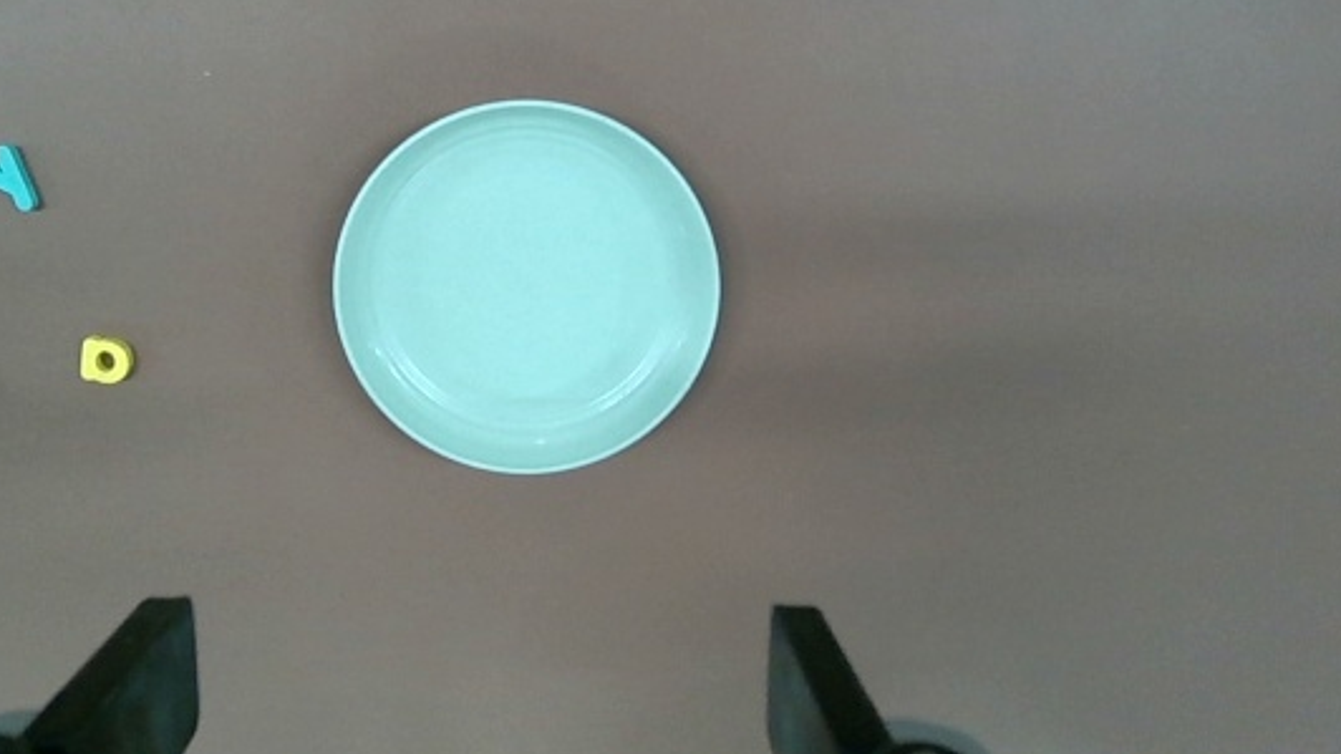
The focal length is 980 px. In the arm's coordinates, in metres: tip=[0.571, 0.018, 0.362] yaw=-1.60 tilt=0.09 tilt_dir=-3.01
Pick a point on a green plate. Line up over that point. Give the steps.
Green plate: pixel (525, 253)
Going straight down, the gripper lands at: (517, 243)
Offset right in the picture ≈ 0.004 m
Offset up in the picture ≈ -0.005 m
Picture right, in the arm's axes = (cos(yaw), sin(yaw)) = (cos(-1.60), sin(-1.60)) = (-0.029, -1.000)
Picture up, in the arm's axes = (-sin(yaw), cos(yaw)) = (1.000, -0.029)
Move = offset right * picture right + offset up * picture up = 0.004 * (-0.029, -1.000) + (-0.005) * (1.000, -0.029) = (-0.005, -0.004) m
Target = tip + move = (0.571, 0.018) + (-0.005, -0.004) = (0.566, 0.014) m
Length of the move = sqrt((-0.005)^2 + (-0.004)^2) = 0.006 m
Lined up to begin with (within 0.02 m)? 0.006 < 0.02, so yes
